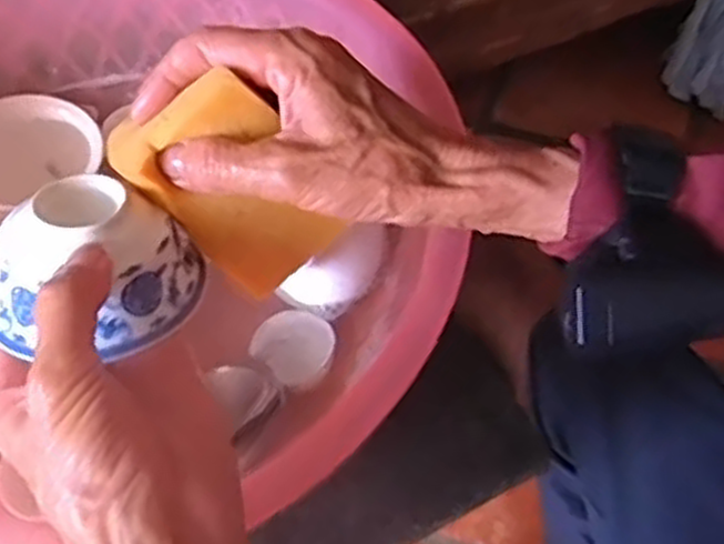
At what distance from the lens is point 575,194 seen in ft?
1.126

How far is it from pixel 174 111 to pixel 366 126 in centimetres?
7.8

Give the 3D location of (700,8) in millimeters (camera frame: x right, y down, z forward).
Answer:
(496, -387, 1243)

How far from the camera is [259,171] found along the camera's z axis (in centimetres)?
33.1

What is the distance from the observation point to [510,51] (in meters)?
1.090

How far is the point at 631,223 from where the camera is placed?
335mm

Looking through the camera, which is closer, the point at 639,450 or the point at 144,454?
the point at 144,454

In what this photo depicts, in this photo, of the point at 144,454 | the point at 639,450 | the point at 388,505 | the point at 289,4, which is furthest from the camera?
the point at 639,450

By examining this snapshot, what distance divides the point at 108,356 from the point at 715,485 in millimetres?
420

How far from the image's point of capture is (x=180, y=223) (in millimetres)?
360

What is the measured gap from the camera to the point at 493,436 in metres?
0.504

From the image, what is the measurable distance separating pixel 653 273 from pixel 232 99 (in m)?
0.176

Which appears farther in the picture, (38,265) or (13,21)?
(13,21)

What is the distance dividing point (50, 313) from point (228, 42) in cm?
12.4

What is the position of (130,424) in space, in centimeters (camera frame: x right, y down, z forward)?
(-7.9, 5.1, 29.9)

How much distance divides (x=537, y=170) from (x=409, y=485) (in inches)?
8.31

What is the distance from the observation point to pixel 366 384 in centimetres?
38.3

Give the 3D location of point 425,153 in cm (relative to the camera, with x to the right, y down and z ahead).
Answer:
(2.5, -4.7, 33.9)

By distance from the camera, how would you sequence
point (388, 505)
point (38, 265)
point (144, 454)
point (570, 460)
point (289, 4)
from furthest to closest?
1. point (570, 460)
2. point (289, 4)
3. point (388, 505)
4. point (38, 265)
5. point (144, 454)

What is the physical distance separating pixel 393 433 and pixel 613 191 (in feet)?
0.704

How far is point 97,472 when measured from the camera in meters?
0.285

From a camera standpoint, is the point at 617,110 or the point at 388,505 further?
the point at 617,110

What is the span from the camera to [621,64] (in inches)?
49.75
